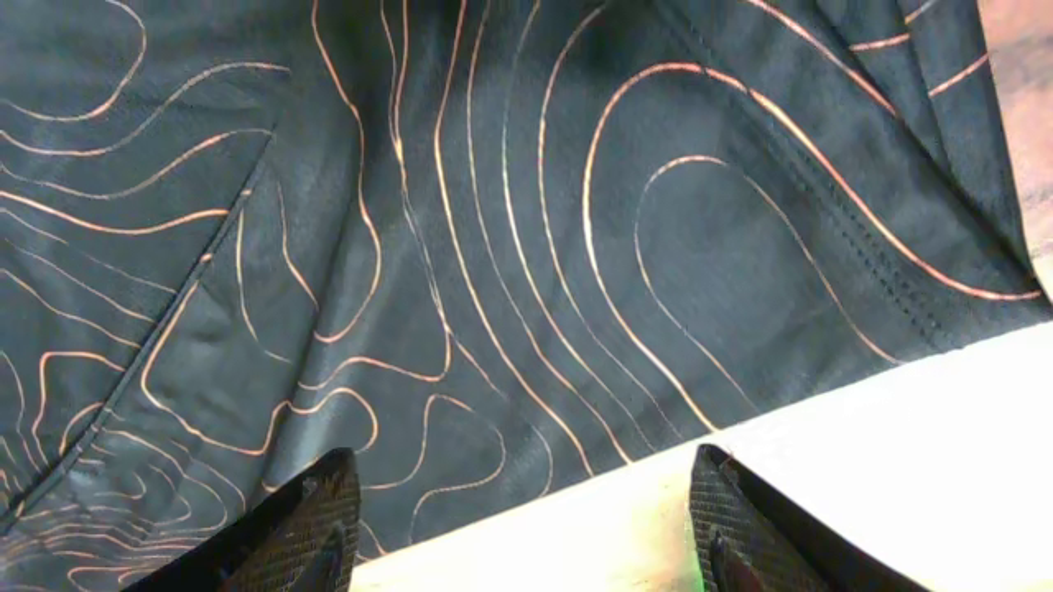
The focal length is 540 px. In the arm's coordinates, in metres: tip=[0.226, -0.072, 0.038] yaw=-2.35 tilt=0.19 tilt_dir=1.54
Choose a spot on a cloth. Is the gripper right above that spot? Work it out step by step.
Cloth: pixel (481, 239)
Where the gripper would land: (551, 321)
Gap right in the picture ≈ -0.018 m
Gap up in the picture ≈ 0.022 m
Picture right, in the arm's axes = (cos(yaw), sin(yaw)) = (cos(-2.35), sin(-2.35)) = (-0.703, -0.711)
Picture up, in the arm's axes = (-sin(yaw), cos(yaw)) = (0.711, -0.703)
Move = gap right · picture right + gap up · picture up = -0.018 · (-0.703, -0.711) + 0.022 · (0.711, -0.703) = (0.028, -0.003) m
Target = tip + move = (0.226, -0.072) + (0.028, -0.003) = (0.254, -0.075) m
Length of the move = √(0.028² + (-0.003)²) = 0.028 m
Lined up (within 0.02 m)? 0.028 ≥ 0.02, so no
